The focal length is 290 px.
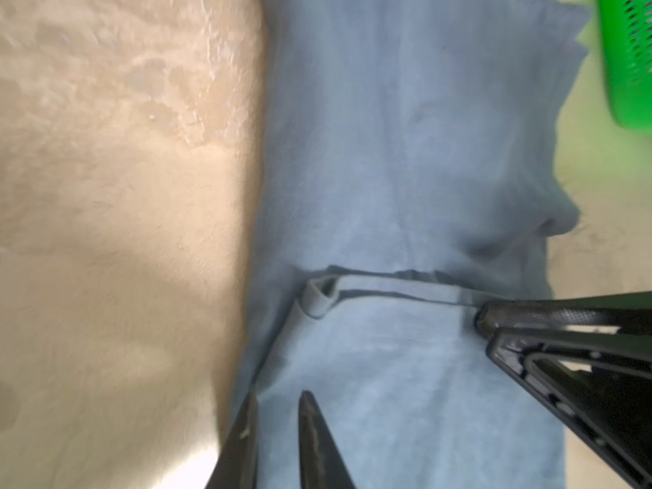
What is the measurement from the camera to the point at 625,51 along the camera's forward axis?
0.337 meters

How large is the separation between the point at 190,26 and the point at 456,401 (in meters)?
0.191

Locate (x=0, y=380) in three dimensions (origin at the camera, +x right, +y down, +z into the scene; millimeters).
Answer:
(-92, 36, 70)

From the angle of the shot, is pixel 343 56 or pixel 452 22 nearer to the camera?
pixel 343 56

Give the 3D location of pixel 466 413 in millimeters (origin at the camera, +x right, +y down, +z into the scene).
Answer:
(65, 75, 155)

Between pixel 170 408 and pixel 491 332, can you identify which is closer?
pixel 170 408

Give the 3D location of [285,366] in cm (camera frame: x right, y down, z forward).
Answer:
(-1.6, 4.2, 10.7)

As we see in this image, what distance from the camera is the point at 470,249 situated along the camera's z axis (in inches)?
6.53

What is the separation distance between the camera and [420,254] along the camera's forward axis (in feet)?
0.473

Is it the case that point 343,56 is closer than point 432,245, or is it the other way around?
point 343,56

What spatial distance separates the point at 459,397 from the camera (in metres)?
0.153

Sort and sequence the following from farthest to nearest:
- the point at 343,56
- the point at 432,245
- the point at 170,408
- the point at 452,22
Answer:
1. the point at 452,22
2. the point at 432,245
3. the point at 343,56
4. the point at 170,408

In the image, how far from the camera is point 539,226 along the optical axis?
20.3 centimetres

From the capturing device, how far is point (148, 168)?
0.094 meters

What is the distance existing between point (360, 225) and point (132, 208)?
0.087 meters

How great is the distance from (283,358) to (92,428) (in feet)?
0.207

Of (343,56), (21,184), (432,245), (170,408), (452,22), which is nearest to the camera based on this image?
(21,184)

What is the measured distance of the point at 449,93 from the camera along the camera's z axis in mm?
168

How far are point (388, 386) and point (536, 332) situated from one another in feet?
0.211

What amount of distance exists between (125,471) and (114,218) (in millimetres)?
77

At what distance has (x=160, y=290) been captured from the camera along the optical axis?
0.311 ft

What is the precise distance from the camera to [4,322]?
7.0 cm

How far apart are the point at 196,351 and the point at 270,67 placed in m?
0.109
